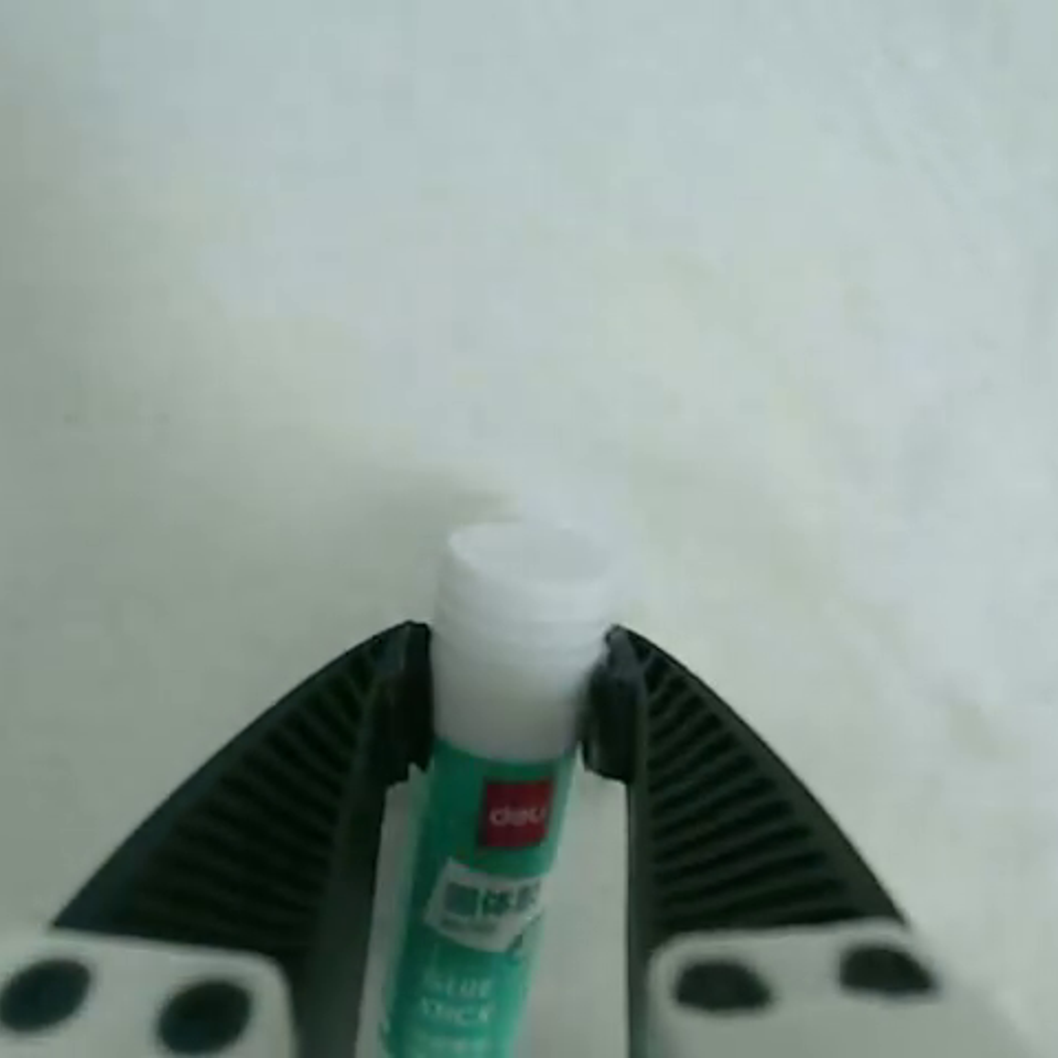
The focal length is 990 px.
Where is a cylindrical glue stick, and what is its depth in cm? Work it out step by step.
Location: (525, 611)
Opposite edges: (426, 785), (563, 805)
Size in the image = √((563 - 426)² + (805 - 785)²) = 138 px
True size ≈ 1.8 cm
Distance from the camera = focal length · true size / size in the image = 990 · 1.8 / 138 = 12.9 cm
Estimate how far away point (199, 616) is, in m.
0.16
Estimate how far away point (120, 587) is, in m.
0.16
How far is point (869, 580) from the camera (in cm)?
13.7
